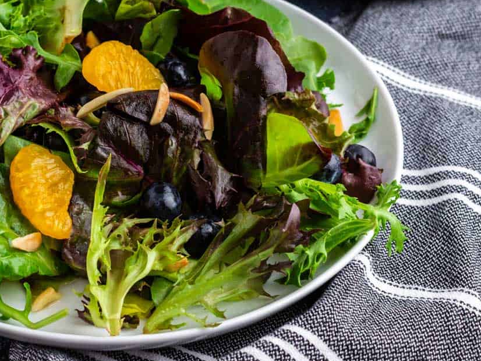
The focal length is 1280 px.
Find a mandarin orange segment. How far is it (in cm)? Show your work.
Position in the image: (42, 190)
Edges: (28, 145), (59, 238)
Size in pixels = sqrt((59 - 28)^2 + (238 - 145)^2) = 98 px
True size: about 4.1 cm
Depth = focal length * true size / size in pixels = 1280 * 4.1 / 98 = 53.6 cm
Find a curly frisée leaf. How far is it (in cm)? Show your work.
Position in the image: (125, 257)
Edges: (94, 324), (143, 219)
Size in pixels = sqrt((143 - 94)^2 + (324 - 219)^2) = 116 px
True size: about 4.6 cm
Depth = focal length * true size / size in pixels = 1280 * 4.6 / 116 = 50.8 cm
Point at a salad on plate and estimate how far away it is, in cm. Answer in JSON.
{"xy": [116, 142], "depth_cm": 53.9}
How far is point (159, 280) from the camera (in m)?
0.52
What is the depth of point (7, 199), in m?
0.53
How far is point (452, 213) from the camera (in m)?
0.58
